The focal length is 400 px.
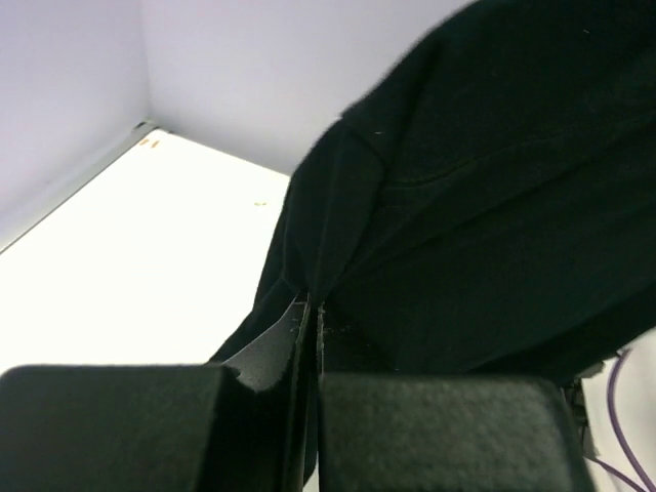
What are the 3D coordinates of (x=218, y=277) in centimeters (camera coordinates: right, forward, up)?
(-16.7, 57.5, -4.0)

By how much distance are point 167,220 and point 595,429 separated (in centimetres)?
69.4

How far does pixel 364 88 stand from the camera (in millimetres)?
668

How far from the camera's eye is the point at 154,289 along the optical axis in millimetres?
536

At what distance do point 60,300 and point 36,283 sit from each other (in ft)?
0.143

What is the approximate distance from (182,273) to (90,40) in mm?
377

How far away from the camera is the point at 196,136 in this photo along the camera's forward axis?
0.817m

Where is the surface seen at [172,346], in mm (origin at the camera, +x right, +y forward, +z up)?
(-199, 489, -120)

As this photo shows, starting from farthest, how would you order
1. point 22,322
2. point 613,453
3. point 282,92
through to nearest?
1. point 282,92
2. point 613,453
3. point 22,322

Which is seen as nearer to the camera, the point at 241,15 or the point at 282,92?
the point at 241,15

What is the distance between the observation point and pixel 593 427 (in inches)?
21.67

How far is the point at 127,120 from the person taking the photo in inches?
29.27

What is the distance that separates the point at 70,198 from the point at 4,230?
9.7 cm

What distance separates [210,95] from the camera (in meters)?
0.750

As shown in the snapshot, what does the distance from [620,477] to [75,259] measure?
0.769m

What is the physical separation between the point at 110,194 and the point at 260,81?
0.318 meters

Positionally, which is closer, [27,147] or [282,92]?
[27,147]

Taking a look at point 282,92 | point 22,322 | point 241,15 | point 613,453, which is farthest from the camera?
point 282,92

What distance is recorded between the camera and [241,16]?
0.643 meters

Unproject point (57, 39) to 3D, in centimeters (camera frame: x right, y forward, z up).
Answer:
(-37.5, 53.5, 28.4)

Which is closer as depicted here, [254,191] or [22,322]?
[22,322]

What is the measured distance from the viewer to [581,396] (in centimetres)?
58.2

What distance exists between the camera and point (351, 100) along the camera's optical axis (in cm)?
68.8
